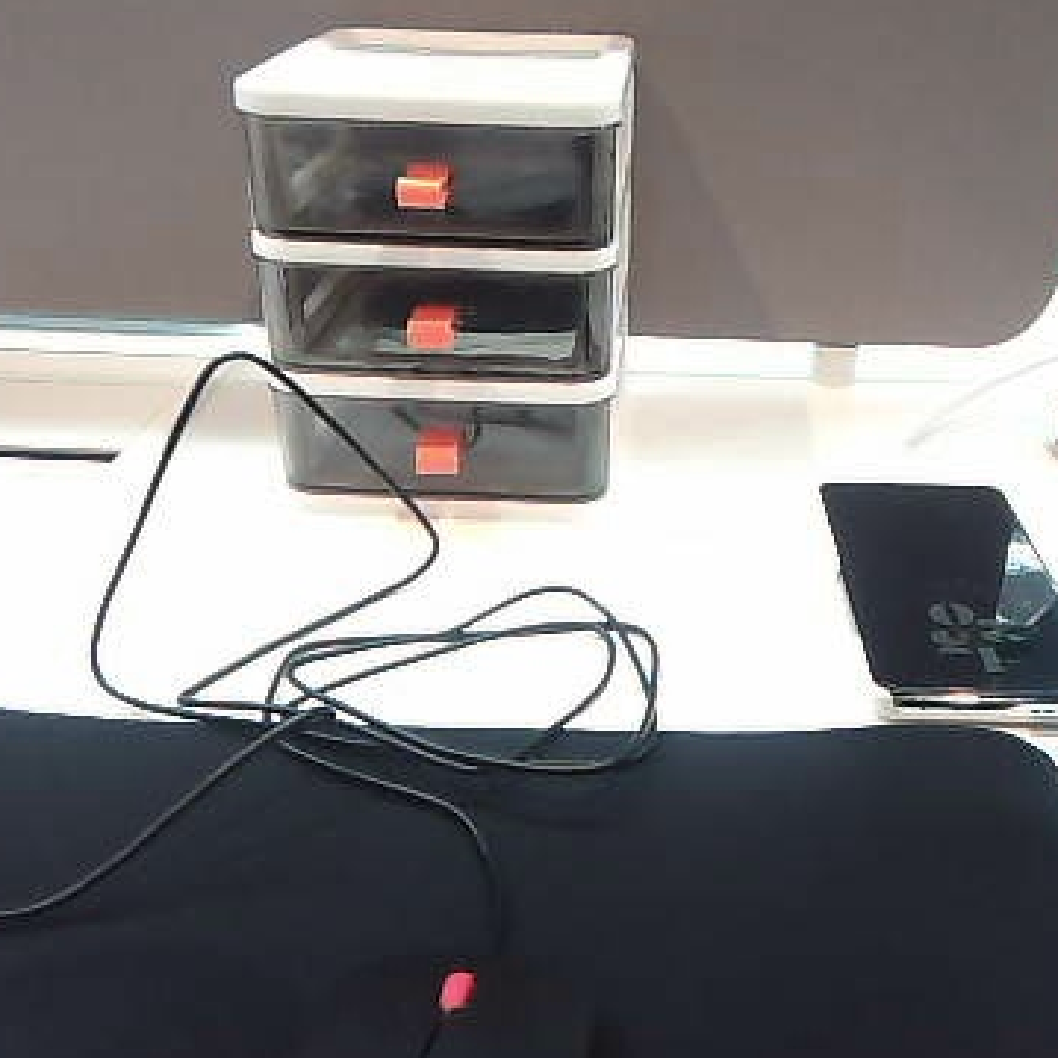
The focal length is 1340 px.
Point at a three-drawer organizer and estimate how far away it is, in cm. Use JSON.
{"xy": [437, 169], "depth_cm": 46.1}
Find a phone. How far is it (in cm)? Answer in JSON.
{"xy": [968, 626], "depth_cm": 44.6}
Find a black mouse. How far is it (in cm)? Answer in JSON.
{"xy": [405, 1030], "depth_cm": 26.3}
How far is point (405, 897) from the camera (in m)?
0.33
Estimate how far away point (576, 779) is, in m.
0.37
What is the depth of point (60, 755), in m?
0.37
